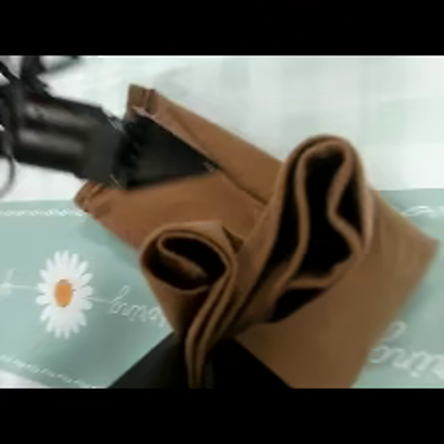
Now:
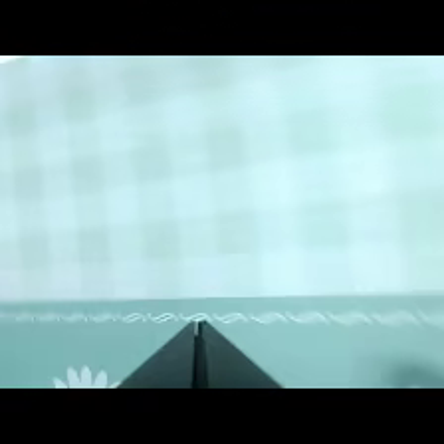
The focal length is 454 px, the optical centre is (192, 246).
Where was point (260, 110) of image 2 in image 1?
out of view
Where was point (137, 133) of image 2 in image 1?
out of view
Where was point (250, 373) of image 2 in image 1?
on the gripper
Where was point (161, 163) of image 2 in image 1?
out of view
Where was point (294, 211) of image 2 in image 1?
out of view
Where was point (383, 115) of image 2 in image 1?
out of view
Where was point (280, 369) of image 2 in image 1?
out of view
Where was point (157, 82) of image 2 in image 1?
out of view
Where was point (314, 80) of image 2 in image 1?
out of view
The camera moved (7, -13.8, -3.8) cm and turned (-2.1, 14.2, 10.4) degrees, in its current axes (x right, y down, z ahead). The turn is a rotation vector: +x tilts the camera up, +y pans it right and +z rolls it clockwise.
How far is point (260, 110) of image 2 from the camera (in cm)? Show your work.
Same point in image 1: out of view, so can't triangulate
Estimated depth ≈ 42.6 cm
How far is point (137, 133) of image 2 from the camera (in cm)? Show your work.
Same point in image 1: out of view, so can't triangulate
Estimated depth ≈ 47.5 cm
